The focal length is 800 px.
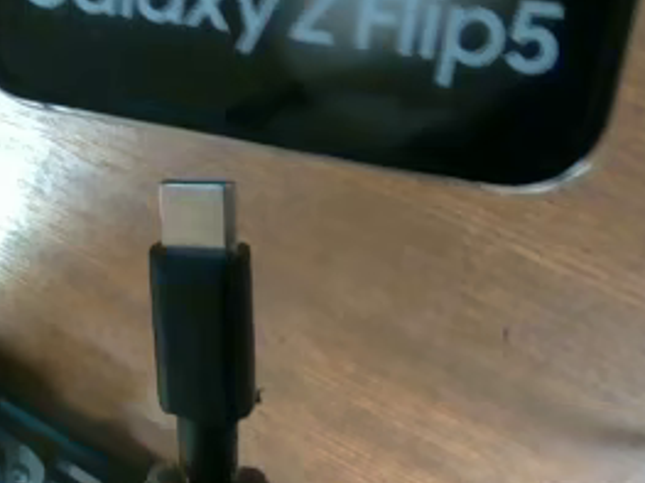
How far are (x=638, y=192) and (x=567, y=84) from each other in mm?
186

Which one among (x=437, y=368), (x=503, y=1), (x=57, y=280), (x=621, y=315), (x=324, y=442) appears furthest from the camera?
(x=57, y=280)

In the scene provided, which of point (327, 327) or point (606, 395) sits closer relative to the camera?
point (606, 395)

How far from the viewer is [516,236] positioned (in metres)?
0.264

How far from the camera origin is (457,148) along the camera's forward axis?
0.262 feet

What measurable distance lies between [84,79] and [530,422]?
8.95 inches

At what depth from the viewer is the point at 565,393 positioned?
10.69 inches

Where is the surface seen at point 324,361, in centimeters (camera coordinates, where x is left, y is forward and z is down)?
(0.0, 29.7, 4.4)

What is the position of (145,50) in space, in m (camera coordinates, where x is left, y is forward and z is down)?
(0.019, 0.085, -0.021)

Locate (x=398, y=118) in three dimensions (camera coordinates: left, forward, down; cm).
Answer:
(-0.7, 8.1, -1.2)

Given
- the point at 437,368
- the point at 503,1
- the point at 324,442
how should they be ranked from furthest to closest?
the point at 324,442, the point at 437,368, the point at 503,1

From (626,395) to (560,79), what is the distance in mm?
213

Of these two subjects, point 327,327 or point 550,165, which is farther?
point 327,327

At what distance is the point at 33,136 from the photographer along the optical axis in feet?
1.032

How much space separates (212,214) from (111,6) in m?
0.026

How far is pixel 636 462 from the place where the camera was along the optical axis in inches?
10.64

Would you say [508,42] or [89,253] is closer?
[508,42]

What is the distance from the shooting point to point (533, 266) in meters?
0.264

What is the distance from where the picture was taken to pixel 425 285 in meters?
0.277

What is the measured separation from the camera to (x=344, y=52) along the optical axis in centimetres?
8.1

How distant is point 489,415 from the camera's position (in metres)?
0.282
